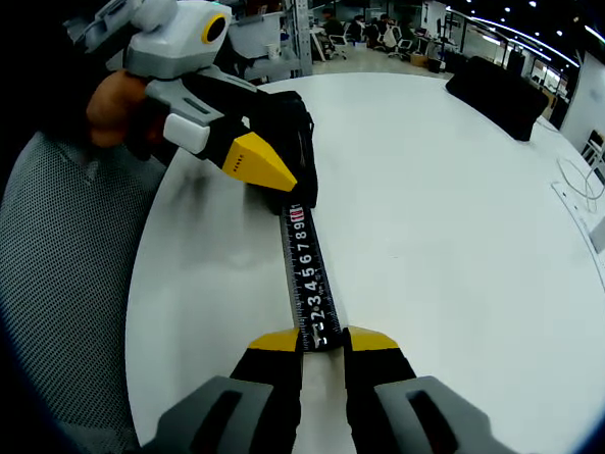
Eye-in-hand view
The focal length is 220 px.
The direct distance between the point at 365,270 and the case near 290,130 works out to 0.11 m.
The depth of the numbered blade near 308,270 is 0.13 m.
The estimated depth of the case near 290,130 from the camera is 0.14 m.
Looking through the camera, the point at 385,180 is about 0.19 m away.
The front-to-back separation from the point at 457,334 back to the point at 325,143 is 0.13 m.
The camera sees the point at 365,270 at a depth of 0.14 m.
